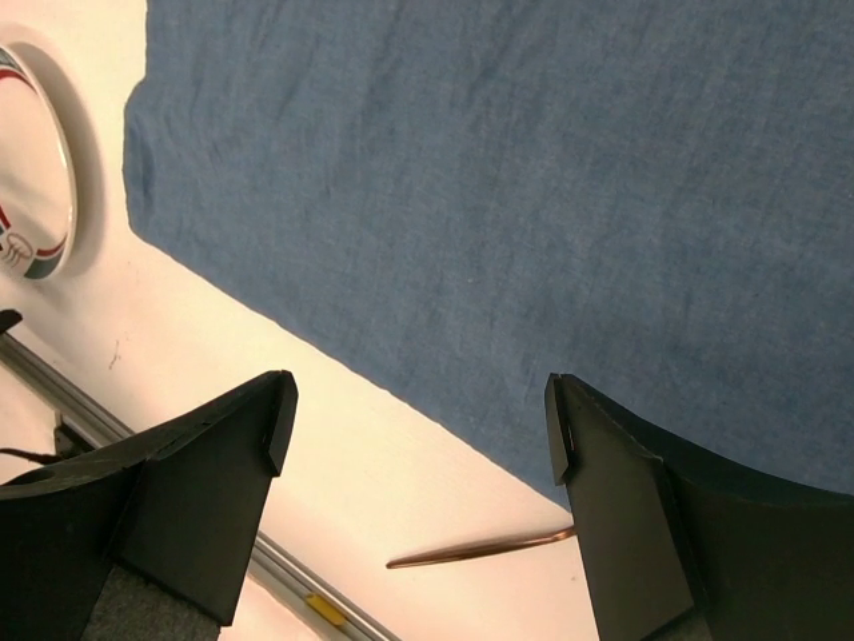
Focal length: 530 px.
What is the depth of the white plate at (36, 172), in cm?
47.3
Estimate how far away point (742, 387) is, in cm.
21.3
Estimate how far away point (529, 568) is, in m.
0.30
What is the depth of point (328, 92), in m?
0.28
